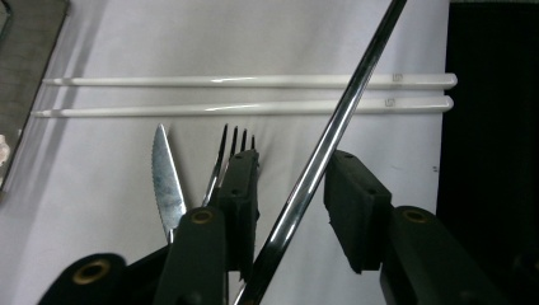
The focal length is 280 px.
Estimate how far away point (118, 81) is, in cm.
17.2
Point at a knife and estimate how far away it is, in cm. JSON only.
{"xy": [167, 188], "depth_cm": 14.9}
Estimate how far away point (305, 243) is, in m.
0.14
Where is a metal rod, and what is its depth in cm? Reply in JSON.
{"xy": [268, 259], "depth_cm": 7.9}
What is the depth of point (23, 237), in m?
0.16
